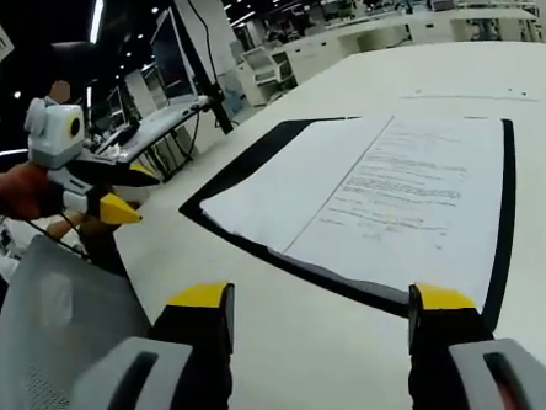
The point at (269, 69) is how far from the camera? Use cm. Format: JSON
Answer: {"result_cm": 305.5}
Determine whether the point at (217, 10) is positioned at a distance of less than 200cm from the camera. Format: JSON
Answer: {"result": false}
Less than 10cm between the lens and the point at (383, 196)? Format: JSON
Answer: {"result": false}
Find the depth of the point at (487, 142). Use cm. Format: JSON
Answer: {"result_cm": 23.4}
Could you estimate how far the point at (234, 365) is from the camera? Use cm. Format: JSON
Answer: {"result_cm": 19.4}
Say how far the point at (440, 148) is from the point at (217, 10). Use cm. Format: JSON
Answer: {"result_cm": 508.9}
